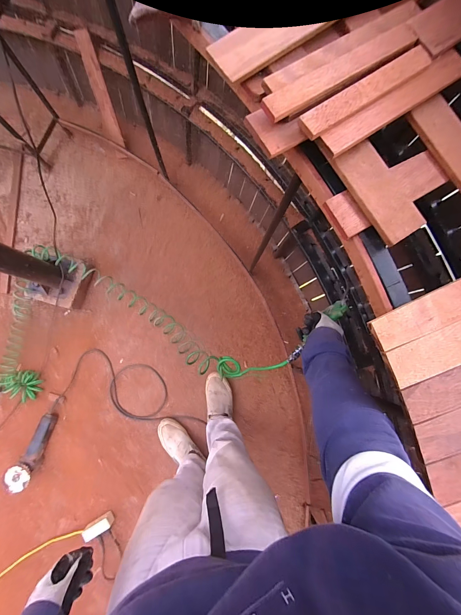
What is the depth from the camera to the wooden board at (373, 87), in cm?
35.8
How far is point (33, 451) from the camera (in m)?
1.026
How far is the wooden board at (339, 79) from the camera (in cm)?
36.1
